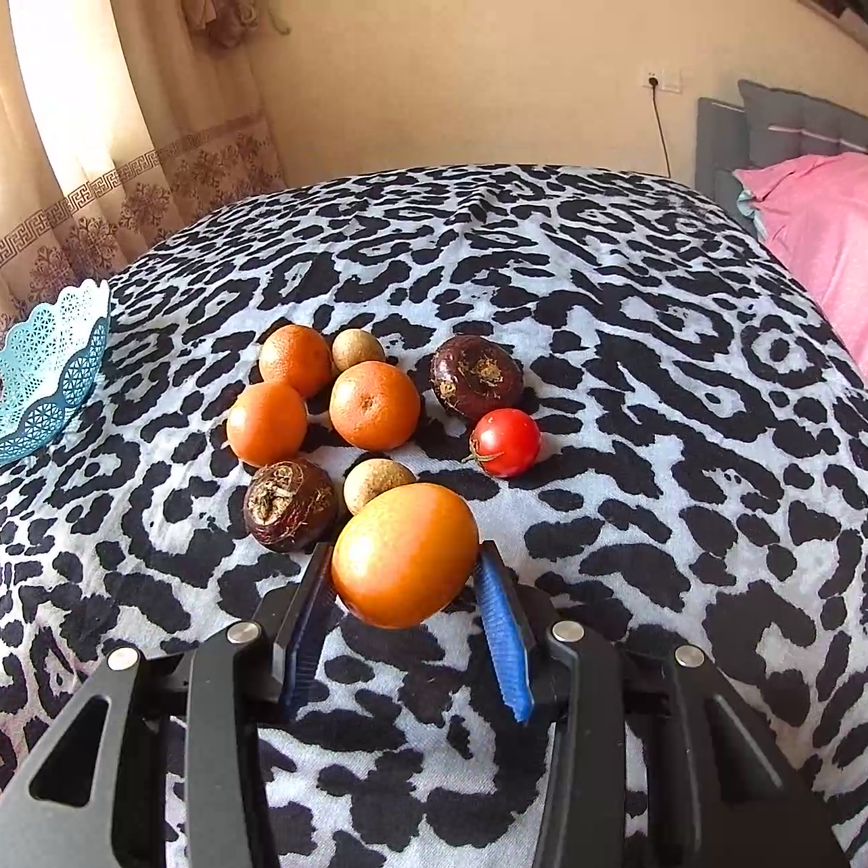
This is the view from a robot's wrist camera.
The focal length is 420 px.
(1) To be centred horizontally in the shot, must the light blue lattice basket seen at (x=61, y=371) move to the right or to the left?
A: right
B: left
Solution: A
(2) i need to know: does the cherry tomato seen at (x=505, y=441) go farther from the camera or closer to the camera when it's moved to the orange fruit seen at (x=407, y=554)?
A: farther
B: closer
Solution: B
(3) Would carrying the light blue lattice basket seen at (x=61, y=371) to the orange fruit seen at (x=407, y=554) move it farther from the camera or closer to the camera?
A: farther
B: closer
Solution: B
